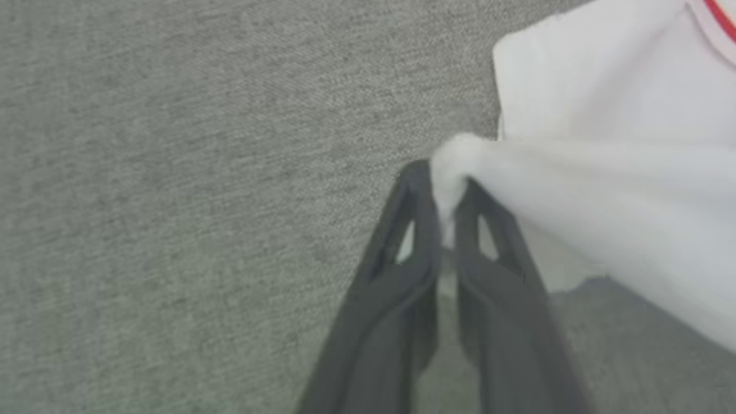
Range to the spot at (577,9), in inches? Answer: About 5.7 in
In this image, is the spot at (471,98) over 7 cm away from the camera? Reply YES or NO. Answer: YES
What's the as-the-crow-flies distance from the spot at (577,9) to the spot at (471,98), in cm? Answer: About 3.5 cm
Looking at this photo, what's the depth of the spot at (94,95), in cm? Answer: About 16.9 cm
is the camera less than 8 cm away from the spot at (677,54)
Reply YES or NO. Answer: NO
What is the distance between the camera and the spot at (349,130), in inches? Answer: About 6.0 in
